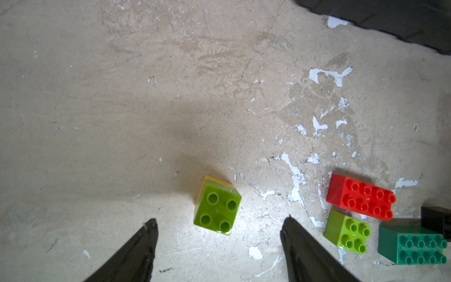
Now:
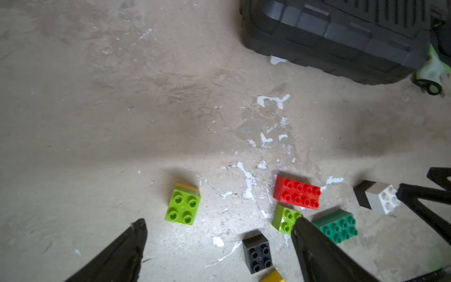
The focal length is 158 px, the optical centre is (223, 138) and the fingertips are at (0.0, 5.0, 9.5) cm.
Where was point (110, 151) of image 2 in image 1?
[126, 132]
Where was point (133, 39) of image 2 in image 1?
out of view
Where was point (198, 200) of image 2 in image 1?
[238, 201]
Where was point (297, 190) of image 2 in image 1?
[364, 194]
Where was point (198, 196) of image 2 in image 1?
[238, 196]
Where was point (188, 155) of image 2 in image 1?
[221, 141]
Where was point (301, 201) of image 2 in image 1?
[368, 209]
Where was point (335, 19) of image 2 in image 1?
out of view
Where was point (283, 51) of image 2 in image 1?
[346, 8]
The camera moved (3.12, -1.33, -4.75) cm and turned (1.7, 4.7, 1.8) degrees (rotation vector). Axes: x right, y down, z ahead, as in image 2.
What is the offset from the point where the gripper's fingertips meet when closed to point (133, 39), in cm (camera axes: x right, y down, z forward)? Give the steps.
In image 1: out of view, so can't triangulate
Estimated depth: about 20.9 cm
Right of the camera: about -12.0 cm
Down from the camera: about -12.3 cm
Offset = (right, down, depth) - fingertips = (-12.0, -12.3, 20.9) - (0.0, 5.0, 9.5) = (-12.0, -17.3, 11.4) cm
Is that point where the fingertips would close? no
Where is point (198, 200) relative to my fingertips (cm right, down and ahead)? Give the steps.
In image 1: (238, 201)
Lens distortion: small
Without the rotation = (238, 201) rotated by (-1.7, -4.7, -1.8) degrees = (227, 206)
Shift in x = 227 - 198 = 29 px
Pixels from centre = 227 - 223 = 4 px
Depth = (focal length * move right - pixels from centre * move ahead) / shift = (158 * 3.12 - 4 * (-4.75)) / 29 = (492.96 - (-19)) / 29 = 511.96 / 29 = 17.7 cm
Right of the camera: about -2.9 cm
Down from the camera: about 6.6 cm
Offset = (right, down, depth) - fingertips = (-2.9, 6.6, 17.7) - (0.0, 5.0, 9.5) = (-2.9, 1.6, 8.2) cm
Is that point where the fingertips would close? no
